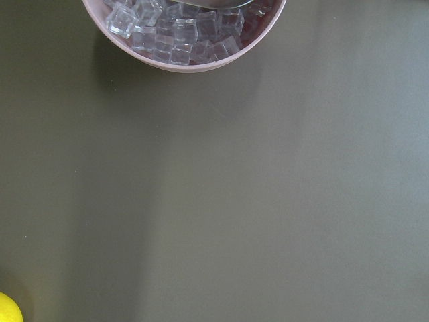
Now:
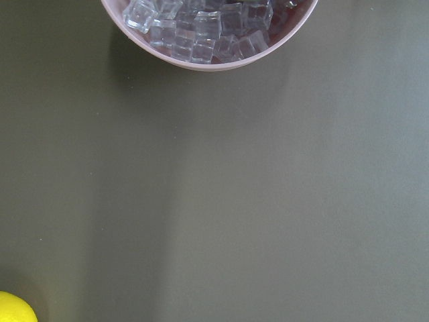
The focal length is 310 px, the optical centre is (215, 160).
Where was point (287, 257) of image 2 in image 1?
[263, 246]
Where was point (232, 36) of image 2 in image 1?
[207, 41]
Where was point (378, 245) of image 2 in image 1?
[346, 233]
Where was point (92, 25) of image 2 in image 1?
[77, 31]
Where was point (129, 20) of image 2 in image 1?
[111, 26]
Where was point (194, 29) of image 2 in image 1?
[172, 34]
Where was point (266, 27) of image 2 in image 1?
[238, 33]
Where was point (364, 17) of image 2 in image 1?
[327, 25]
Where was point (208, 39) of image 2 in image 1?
[186, 44]
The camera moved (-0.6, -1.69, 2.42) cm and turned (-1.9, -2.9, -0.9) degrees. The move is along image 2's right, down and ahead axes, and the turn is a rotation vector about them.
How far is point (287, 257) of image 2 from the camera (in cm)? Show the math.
Match in image 1: (263, 246)
Lens distortion: small
Without the rotation = (263, 246) rotated by (1.9, 2.9, 0.9) degrees = (277, 237)
Shift in y = 237 - 257 = -20 px
Pixels from centre = 237 - 160 = 77 px
Depth = (focal length * move down - pixels from centre * move ahead) / shift = (310 * (-1.69) - 77 * 2.42) / (-20) = (-523.9 - 186.34) / (-20) = -710.24 / (-20) = 35.5 cm
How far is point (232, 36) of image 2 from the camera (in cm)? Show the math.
Match in image 1: (207, 41)
Lens distortion: small
Without the rotation = (207, 41) rotated by (1.9, 2.9, 0.9) degrees = (225, 29)
Shift in x = 225 - 232 = -7 px, too small to triangulate
Estimated depth ~ 29.6 cm
